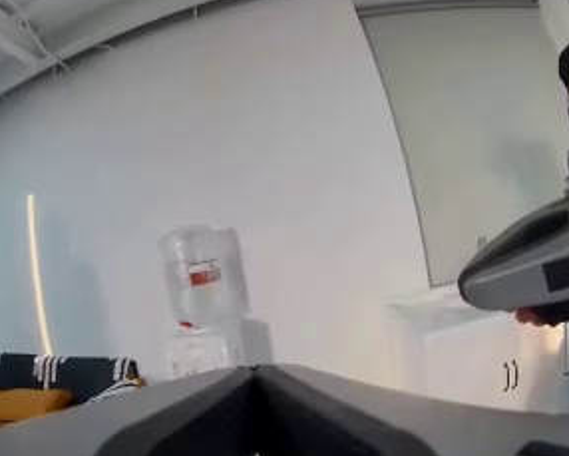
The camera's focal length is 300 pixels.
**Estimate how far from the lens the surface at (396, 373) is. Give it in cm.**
139.9 centimeters

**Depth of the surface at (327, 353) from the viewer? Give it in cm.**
143.0 centimeters

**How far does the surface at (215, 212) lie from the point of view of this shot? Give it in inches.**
58.8 inches

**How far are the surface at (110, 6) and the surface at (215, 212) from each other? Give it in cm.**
150.1 centimeters

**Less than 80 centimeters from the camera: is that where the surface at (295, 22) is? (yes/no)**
no

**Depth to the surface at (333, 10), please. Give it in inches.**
59.3 inches

